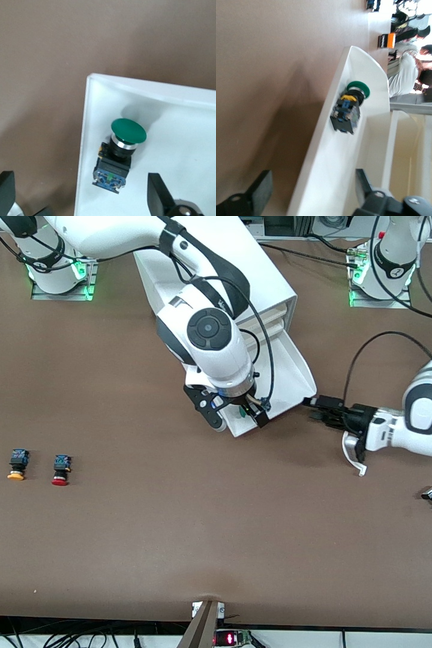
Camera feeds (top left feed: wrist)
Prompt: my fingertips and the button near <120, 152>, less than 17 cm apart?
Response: yes

